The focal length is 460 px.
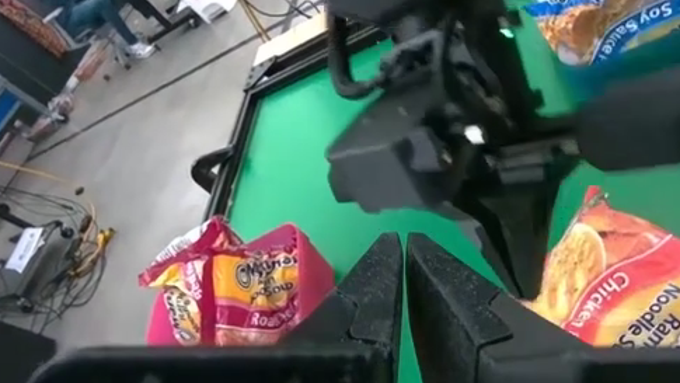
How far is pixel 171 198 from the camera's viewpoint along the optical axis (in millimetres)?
2621

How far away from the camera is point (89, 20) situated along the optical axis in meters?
4.209

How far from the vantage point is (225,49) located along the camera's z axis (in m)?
3.458

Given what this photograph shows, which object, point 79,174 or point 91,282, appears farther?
point 79,174

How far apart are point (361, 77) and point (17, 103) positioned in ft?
16.706

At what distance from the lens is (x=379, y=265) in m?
0.085

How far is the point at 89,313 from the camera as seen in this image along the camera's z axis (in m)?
2.412

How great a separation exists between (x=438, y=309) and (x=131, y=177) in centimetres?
333.6

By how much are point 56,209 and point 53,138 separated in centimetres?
176.5

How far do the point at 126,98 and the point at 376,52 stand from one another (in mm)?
4029

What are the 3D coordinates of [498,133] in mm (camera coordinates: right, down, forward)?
(71, -26, 198)

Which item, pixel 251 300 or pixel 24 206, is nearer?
pixel 251 300

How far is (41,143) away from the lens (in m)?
4.822

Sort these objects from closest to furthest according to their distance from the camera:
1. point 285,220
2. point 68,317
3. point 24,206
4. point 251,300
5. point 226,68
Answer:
point 251,300 → point 285,220 → point 68,317 → point 226,68 → point 24,206

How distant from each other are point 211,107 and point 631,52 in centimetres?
294.7

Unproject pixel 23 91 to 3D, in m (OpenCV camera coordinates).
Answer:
(-3.259, -1.028, 4.751)

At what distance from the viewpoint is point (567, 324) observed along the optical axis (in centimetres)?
27.2

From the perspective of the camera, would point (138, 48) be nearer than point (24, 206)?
No

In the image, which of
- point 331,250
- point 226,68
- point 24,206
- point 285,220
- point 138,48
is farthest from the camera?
point 138,48

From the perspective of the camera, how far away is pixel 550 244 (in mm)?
340

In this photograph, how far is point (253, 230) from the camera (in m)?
0.568

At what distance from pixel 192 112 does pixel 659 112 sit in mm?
3225

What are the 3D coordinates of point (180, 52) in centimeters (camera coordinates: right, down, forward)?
(-140.2, -122.2, 400.3)
